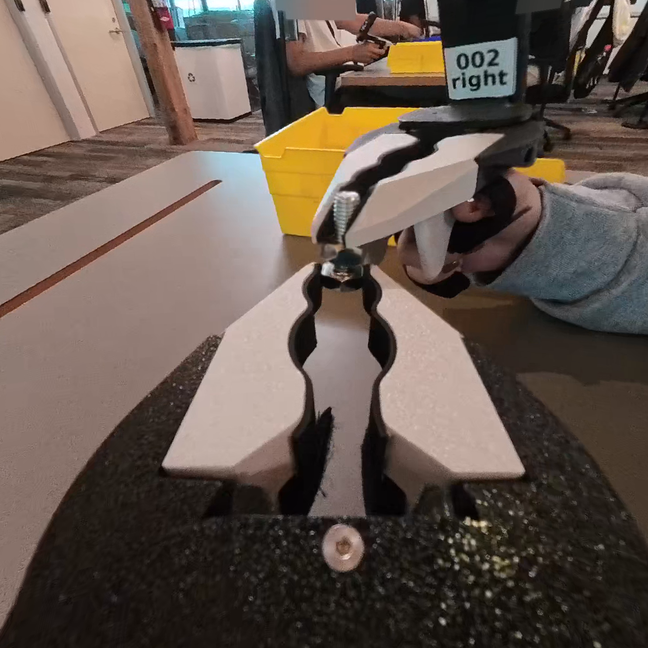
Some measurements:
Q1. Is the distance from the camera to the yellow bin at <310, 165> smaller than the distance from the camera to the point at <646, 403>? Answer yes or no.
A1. no

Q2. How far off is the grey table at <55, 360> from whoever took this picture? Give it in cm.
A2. around 28.2 centimetres

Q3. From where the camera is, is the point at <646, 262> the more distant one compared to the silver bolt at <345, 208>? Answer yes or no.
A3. yes

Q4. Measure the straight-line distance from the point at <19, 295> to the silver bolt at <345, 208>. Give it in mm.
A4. around 382 millimetres

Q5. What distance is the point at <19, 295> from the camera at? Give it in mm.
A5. around 356 millimetres

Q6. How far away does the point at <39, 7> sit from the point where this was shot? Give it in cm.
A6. around 313.9 centimetres

